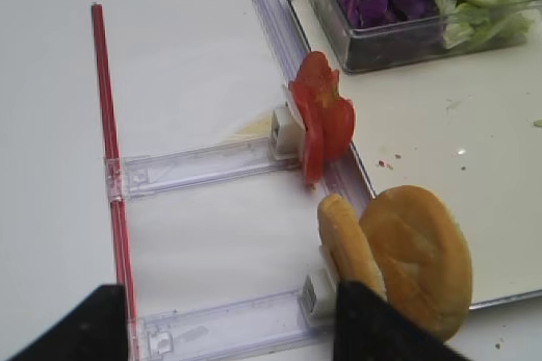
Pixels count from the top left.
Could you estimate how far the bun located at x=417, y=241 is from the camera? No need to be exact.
Estimated at 28 centimeters.

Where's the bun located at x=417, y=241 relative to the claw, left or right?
Right for the bun located at x=417, y=241.

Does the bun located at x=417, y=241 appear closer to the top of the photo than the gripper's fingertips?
Yes.

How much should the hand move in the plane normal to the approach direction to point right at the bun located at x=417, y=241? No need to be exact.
Go 10 centimeters right and 5 centimeters down.

